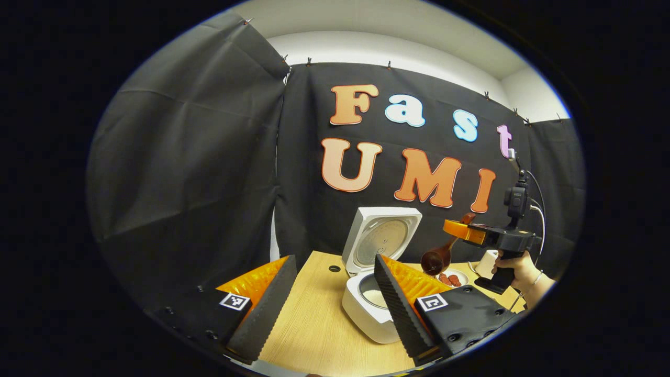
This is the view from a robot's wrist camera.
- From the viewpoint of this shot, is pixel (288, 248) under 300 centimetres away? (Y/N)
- Y
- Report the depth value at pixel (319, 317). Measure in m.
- 0.38 metres
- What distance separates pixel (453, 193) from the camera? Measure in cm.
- 77 centimetres
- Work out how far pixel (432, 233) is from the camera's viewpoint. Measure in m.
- 0.81 metres
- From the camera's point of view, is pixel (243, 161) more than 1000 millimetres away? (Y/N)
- N
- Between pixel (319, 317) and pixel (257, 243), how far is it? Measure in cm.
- 62 centimetres
